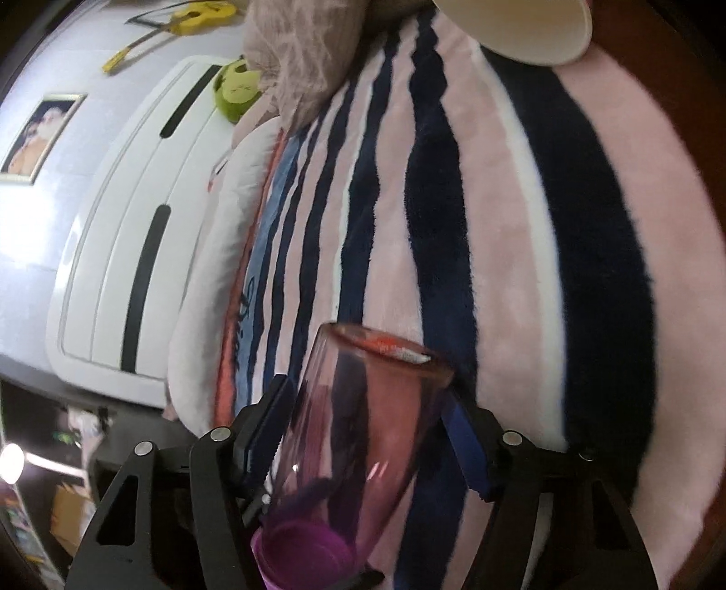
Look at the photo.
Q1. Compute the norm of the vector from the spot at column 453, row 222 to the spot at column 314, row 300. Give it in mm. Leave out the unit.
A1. 130

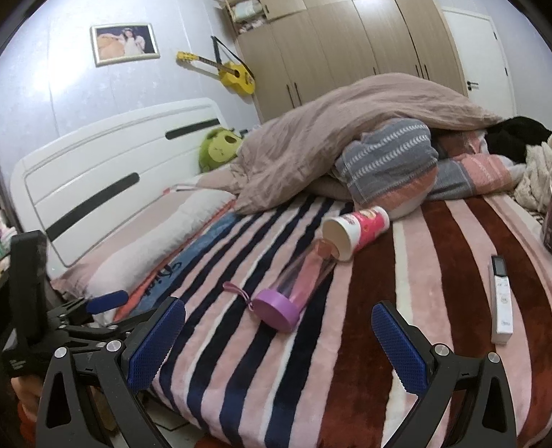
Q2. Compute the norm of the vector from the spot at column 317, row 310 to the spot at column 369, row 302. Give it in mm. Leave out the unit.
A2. 80

